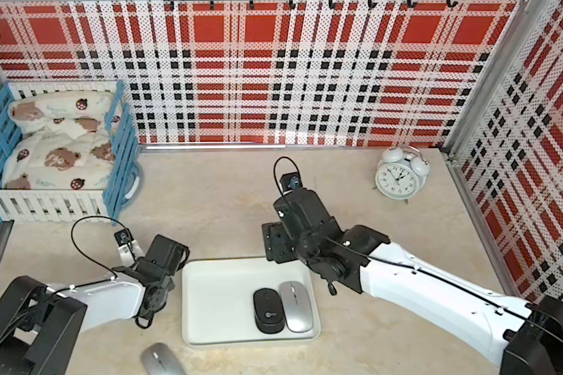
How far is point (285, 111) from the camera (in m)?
1.216
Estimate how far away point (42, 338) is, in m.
0.480
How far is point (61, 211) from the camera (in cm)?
105.3
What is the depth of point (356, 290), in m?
0.598
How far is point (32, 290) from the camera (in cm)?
50.7
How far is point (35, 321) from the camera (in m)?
0.530
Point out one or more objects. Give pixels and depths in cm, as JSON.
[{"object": "white twin-bell alarm clock", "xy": [401, 174], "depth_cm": 106.5}, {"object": "blue white toy crib", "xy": [53, 150], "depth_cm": 110.4}, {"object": "bear print blanket", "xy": [37, 159], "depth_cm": 108.8}, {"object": "bear print pillow", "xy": [87, 111], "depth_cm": 109.4}]
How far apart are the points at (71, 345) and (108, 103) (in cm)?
69.8
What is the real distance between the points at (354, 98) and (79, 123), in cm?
70.8
